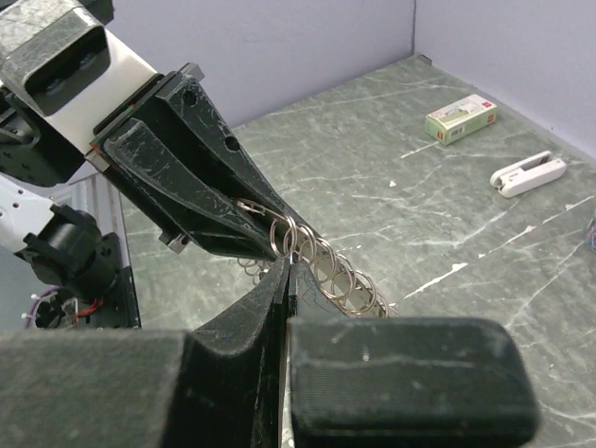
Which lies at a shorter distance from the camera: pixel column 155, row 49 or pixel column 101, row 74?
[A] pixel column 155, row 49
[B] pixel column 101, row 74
[B] pixel column 101, row 74
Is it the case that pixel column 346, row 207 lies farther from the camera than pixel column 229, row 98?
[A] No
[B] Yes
[A] No
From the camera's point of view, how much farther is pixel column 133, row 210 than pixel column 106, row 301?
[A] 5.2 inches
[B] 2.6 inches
[A] 5.2 inches
